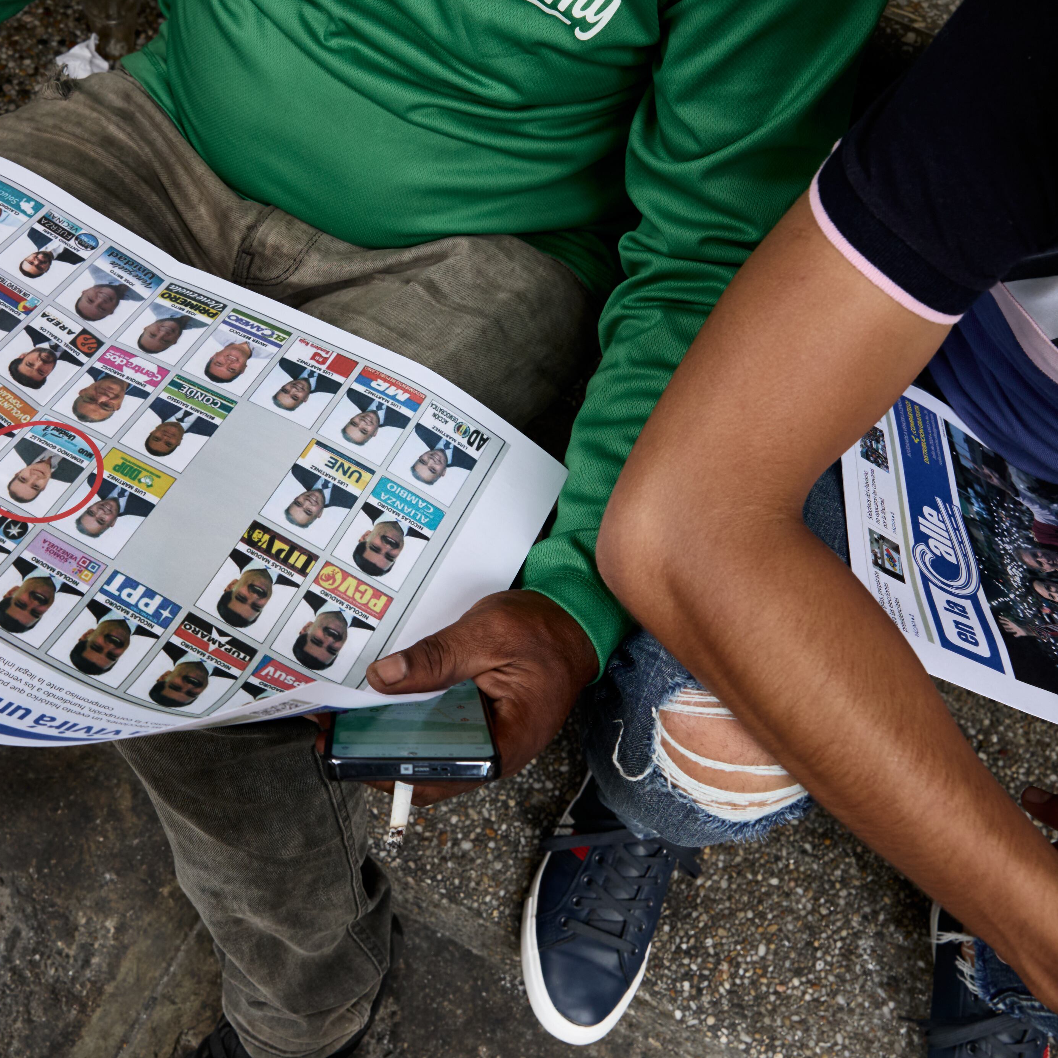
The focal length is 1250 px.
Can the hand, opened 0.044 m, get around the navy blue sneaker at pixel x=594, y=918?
no
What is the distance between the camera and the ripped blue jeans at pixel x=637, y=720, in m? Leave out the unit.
0.778
